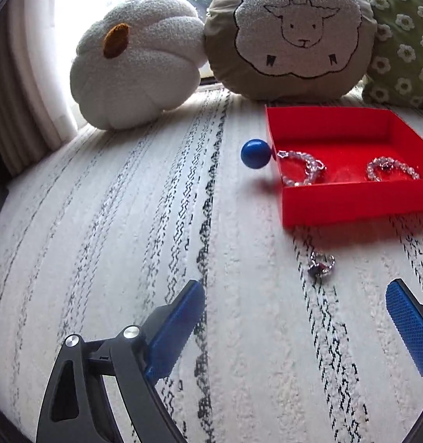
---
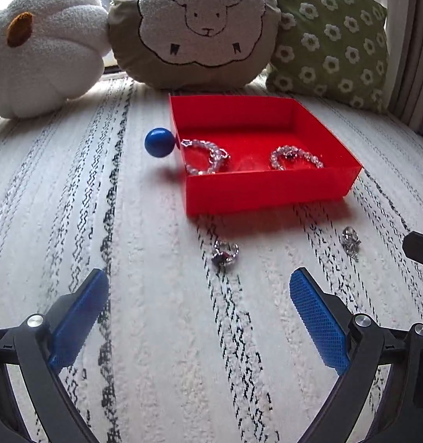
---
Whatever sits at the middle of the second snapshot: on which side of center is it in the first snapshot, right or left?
Right.
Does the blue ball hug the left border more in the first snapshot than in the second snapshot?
No.
